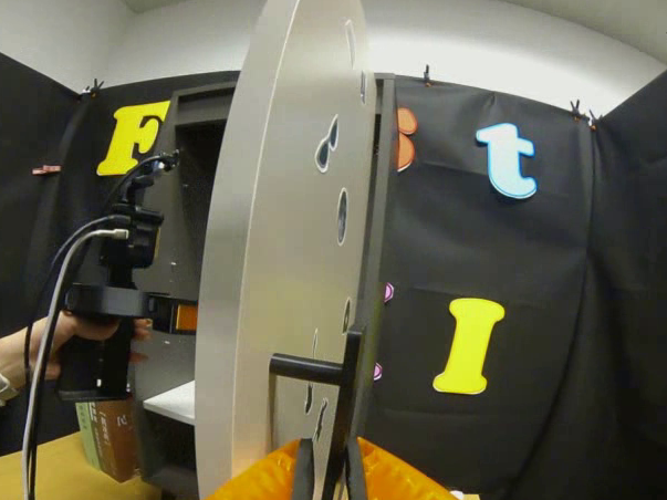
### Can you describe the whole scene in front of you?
A cabinet door with a black handle stands open towards me, with a dark cabinet behind it. On the left, a person's hand holds a black device with cables attached. Colourful letters are fixed to black sheeting hung around the walls.

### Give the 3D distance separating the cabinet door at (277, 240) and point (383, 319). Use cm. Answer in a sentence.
They're about 80.4 cm apart.

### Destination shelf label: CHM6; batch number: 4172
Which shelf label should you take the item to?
Shelf CHM6

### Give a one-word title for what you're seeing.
Cabinet

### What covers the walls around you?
Black sheeting

